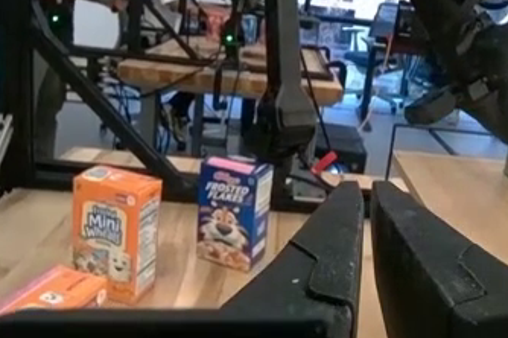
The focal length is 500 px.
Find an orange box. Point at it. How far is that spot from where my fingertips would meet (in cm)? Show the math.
Where the fingertips would meet: at (376, 207), depth: about 10.9 cm
Orange box: at (116, 194), depth: about 46.8 cm
Ahead = object depth - fingertip depth = 46.8 - 10.9 = 35.9 cm
Right of the fingertips: about -21.3 cm
Down from the fingertips: about 4.9 cm
Straight-line distance = sqrt(ahead^2 + right^2 + down^2) = sqrt(35.9^2 + (-21.3)^2 + 4.9^2) = 42.0 cm
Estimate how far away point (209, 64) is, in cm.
195.2
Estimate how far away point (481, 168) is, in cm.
58.6
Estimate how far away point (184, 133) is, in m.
3.02
